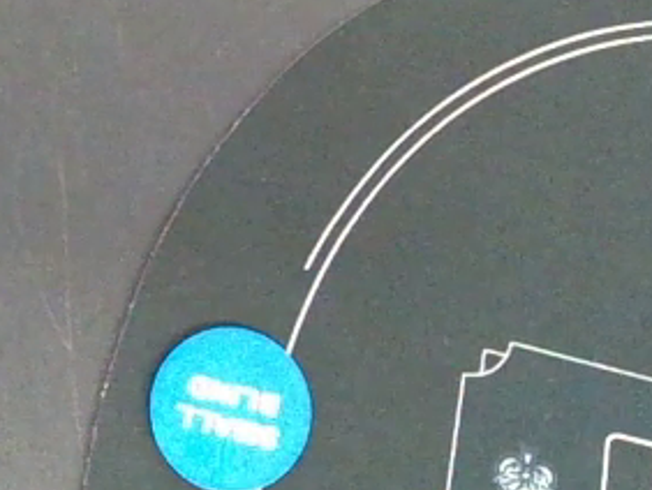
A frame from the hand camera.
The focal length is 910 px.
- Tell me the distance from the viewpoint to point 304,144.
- 306mm.
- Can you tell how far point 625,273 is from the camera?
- 322mm.
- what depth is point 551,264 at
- 315mm.
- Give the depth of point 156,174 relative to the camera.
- 291mm.
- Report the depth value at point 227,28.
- 314mm.
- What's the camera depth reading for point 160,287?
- 279mm.
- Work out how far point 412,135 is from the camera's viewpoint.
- 317mm.
